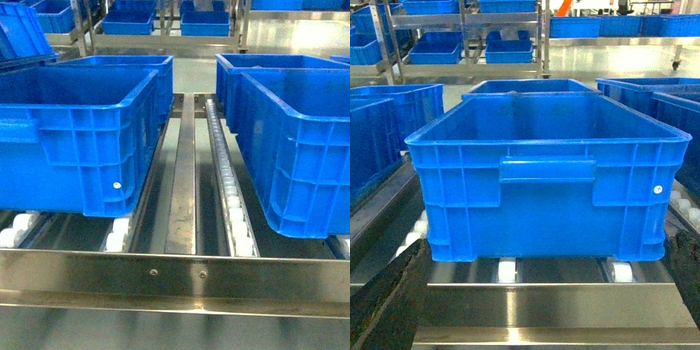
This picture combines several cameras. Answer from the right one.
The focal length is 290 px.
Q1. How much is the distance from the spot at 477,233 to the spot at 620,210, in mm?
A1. 175

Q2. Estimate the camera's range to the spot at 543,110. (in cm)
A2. 71.2

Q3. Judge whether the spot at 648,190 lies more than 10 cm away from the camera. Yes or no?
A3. Yes.

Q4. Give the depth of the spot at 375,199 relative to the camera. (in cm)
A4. 50.8

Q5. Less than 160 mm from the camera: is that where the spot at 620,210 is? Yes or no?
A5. No.

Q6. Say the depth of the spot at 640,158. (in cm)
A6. 31.7

